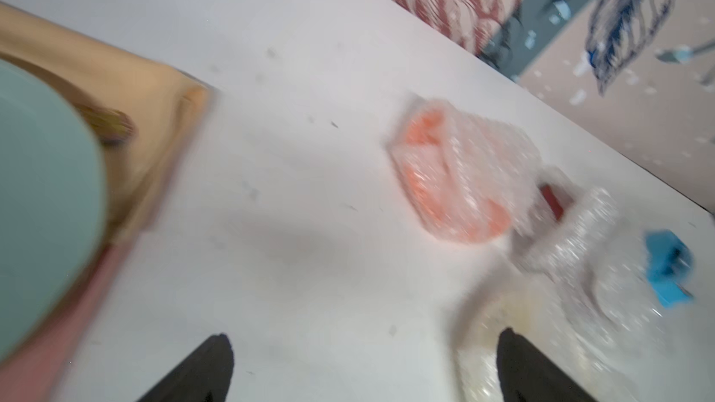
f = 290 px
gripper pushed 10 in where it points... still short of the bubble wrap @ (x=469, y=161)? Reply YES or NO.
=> NO
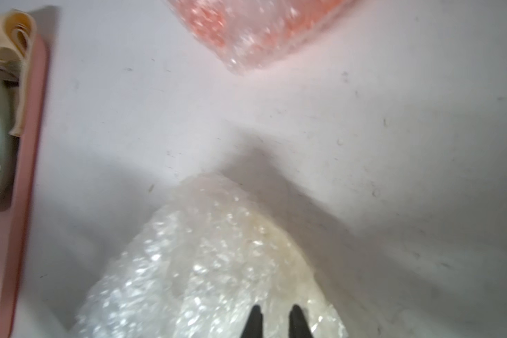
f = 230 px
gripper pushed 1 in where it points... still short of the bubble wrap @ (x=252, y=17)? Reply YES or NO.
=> YES
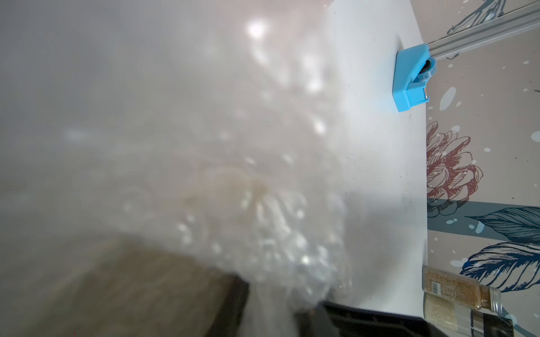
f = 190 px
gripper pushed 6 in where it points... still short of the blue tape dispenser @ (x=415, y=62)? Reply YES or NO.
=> YES
